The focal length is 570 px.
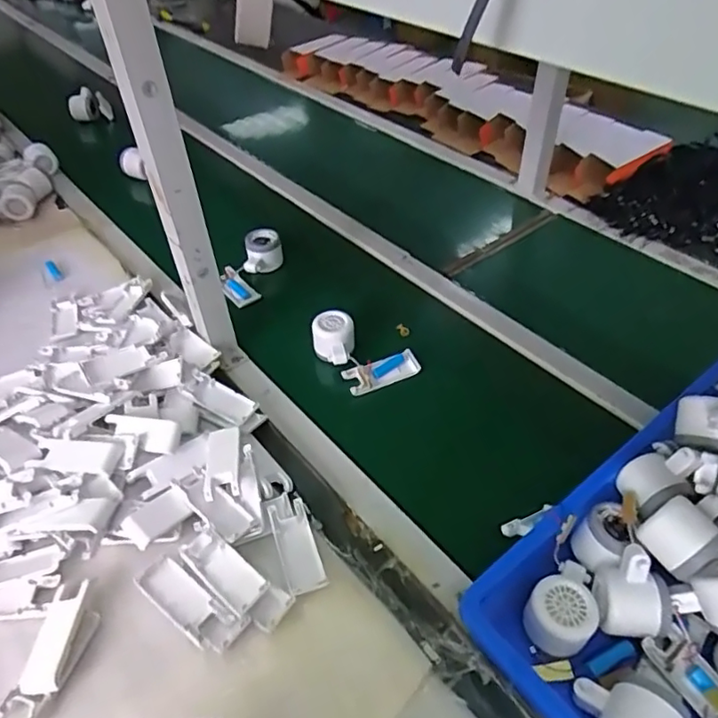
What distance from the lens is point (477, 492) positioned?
802 mm

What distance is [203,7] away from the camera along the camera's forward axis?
85.35 inches

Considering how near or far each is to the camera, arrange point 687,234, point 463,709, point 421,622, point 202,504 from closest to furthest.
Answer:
point 463,709 → point 421,622 → point 202,504 → point 687,234

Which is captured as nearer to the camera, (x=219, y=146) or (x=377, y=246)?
(x=377, y=246)

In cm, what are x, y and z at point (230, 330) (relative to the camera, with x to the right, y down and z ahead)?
(-17.9, -4.0, 79.8)

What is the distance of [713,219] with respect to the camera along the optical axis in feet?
3.27

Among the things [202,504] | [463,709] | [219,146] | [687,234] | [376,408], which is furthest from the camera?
[219,146]

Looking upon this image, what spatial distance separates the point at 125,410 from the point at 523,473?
0.53m

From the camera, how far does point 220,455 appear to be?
657 mm

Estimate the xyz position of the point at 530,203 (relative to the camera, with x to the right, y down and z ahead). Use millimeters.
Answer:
(344, -312, 1148)

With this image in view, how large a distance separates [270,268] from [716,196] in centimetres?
80.9

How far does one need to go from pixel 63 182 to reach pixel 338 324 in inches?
30.31

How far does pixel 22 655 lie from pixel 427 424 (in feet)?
1.70

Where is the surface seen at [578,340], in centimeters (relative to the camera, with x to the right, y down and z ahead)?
(40.6, -3.4, 105.9)

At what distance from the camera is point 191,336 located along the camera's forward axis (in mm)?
835

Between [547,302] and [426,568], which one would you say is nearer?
[426,568]

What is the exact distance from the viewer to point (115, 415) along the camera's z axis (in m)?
0.68

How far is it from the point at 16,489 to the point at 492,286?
82.9cm

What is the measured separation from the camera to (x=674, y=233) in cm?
98.0

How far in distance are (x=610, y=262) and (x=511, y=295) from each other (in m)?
0.18

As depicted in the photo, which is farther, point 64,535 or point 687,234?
point 687,234

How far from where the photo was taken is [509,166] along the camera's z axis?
1197mm

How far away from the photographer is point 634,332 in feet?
3.32
